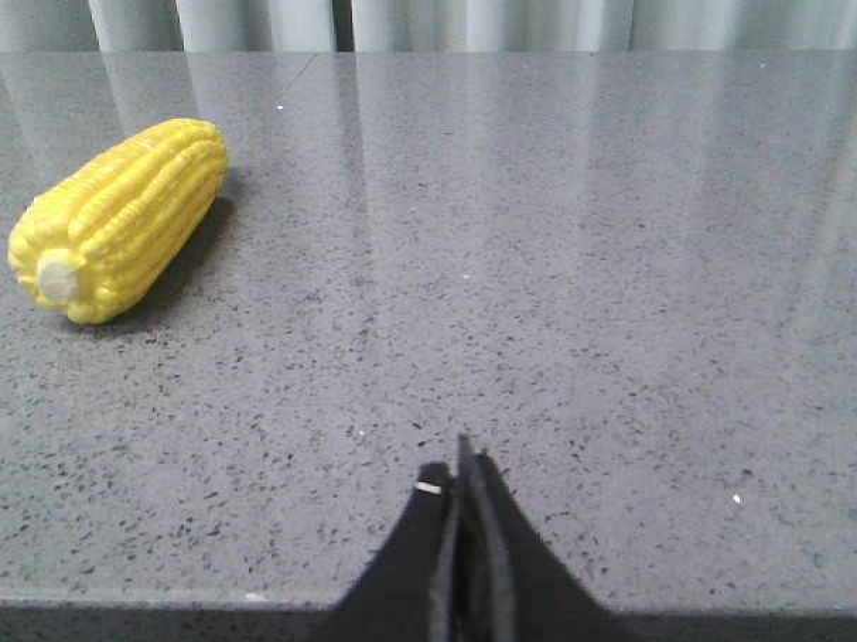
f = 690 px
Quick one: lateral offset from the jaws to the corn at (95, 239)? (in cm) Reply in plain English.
The TCP must translate sideways to align with the corn at (95, 239), by 12.9 centimeters to the left.
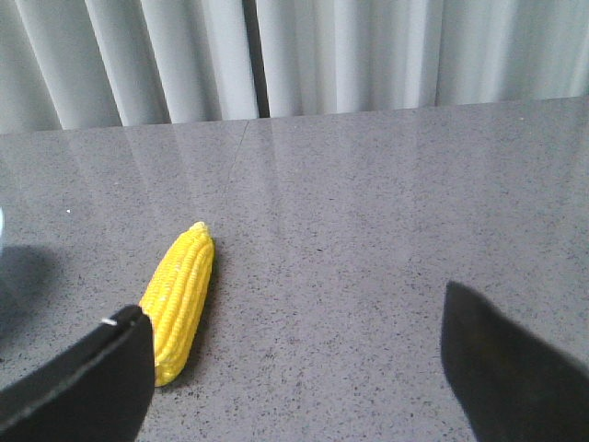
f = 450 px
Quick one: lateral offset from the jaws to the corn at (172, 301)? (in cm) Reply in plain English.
The TCP must translate sideways to align with the corn at (172, 301), by 9.6 centimeters to the left.
